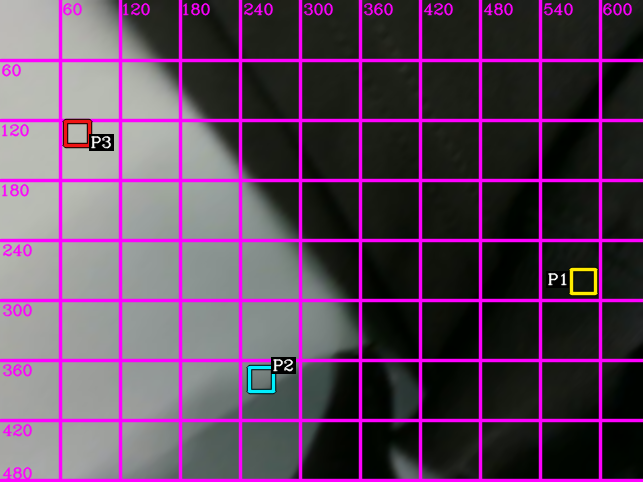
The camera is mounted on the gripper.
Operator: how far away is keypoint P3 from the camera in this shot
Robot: 10.0 cm
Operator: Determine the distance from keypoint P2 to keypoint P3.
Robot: 5.7 cm
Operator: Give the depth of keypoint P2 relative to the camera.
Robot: 11.7 cm
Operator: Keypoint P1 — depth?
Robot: 11.5 cm
